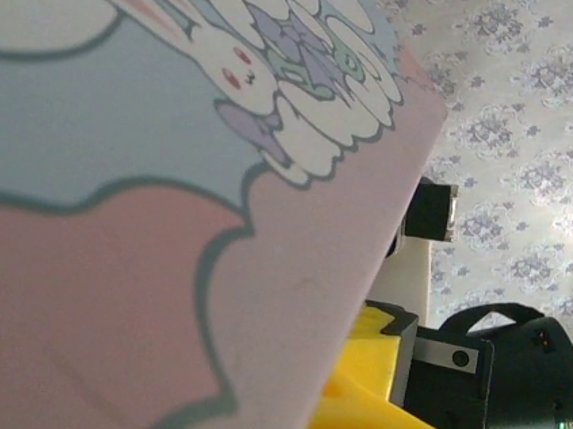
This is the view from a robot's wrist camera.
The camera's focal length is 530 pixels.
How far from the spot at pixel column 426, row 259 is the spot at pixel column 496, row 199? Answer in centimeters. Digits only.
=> 45.4
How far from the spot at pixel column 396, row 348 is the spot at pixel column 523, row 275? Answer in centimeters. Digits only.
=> 58.7
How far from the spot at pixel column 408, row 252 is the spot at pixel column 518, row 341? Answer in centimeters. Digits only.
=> 8.4
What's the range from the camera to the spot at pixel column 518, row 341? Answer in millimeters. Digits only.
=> 262
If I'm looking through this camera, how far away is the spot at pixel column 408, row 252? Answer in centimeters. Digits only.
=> 22.5
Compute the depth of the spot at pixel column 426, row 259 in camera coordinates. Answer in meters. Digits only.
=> 0.227
